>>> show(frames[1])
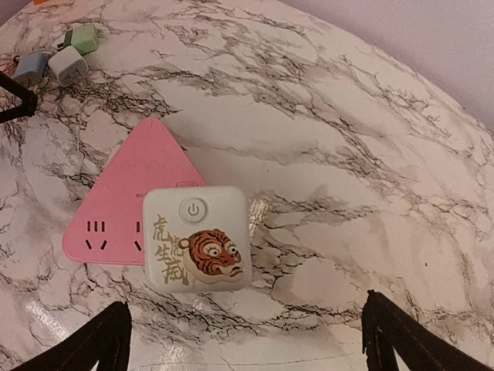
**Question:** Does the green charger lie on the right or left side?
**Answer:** Left

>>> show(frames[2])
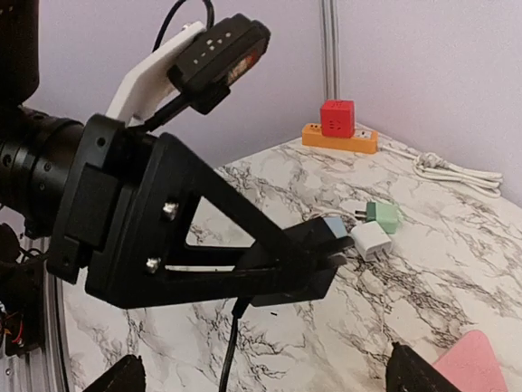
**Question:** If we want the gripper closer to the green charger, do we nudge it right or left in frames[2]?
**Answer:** Right

